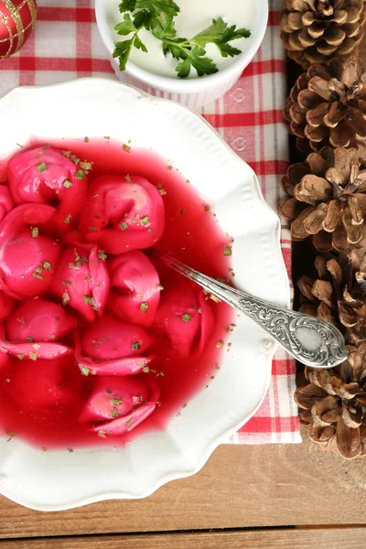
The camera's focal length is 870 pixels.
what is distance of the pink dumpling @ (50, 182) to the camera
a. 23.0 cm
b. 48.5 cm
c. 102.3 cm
b

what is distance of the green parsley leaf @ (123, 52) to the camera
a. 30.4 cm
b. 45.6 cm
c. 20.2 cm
b

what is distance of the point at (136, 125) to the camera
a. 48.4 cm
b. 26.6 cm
a

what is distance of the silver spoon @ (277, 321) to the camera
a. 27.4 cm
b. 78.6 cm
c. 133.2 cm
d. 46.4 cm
d

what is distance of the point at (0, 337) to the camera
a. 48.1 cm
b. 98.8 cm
a

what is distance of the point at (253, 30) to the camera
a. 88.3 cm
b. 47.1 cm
b

